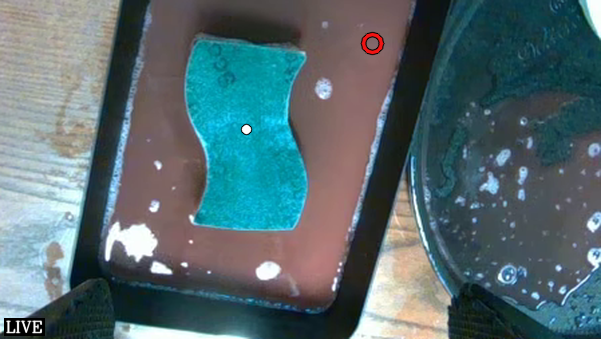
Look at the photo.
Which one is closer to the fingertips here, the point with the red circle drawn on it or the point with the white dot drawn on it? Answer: the point with the white dot drawn on it
